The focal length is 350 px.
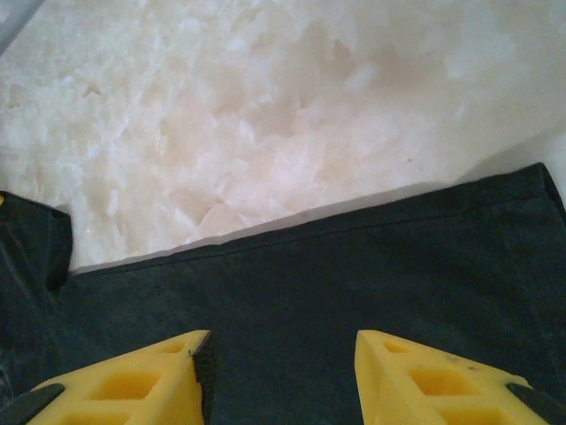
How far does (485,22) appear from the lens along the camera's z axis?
0.154m

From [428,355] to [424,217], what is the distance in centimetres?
10.9

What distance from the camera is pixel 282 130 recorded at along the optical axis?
0.213m

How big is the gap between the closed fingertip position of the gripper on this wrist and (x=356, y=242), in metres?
0.107

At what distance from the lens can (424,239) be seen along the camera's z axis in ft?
0.566

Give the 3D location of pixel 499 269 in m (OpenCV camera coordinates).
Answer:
(0.098, 0.024, 0.156)

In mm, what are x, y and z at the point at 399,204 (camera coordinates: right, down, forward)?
(59, -6, 178)

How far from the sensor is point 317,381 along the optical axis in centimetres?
21.2

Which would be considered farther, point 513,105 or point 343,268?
point 343,268

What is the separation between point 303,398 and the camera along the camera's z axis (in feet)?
0.713

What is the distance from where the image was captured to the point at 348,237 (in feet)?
0.633

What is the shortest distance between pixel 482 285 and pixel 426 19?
129 mm

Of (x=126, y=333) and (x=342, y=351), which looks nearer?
(x=342, y=351)

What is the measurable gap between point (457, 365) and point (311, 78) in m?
0.171

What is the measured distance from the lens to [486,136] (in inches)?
6.19

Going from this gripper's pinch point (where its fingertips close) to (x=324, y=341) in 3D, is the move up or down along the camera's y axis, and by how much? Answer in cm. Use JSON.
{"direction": "down", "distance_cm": 3.9}

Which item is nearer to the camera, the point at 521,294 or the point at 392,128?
the point at 521,294

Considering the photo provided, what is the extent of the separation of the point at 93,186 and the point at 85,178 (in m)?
0.015

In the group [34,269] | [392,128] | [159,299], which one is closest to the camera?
[392,128]

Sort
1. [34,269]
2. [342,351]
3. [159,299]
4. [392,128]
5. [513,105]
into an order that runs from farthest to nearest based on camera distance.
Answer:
[34,269]
[159,299]
[342,351]
[392,128]
[513,105]

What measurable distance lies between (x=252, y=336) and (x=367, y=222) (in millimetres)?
112

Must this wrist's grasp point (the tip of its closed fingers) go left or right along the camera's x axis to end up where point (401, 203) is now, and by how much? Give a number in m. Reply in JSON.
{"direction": "right", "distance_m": 0.059}

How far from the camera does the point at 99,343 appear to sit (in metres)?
0.328

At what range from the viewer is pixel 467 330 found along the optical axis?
0.165 metres

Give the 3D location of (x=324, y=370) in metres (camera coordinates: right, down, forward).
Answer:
(0.025, 0.093, 0.209)

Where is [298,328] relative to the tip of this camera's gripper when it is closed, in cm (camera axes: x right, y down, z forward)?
(0.9, 3.4, 12.2)

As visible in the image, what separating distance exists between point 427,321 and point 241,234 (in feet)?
0.410
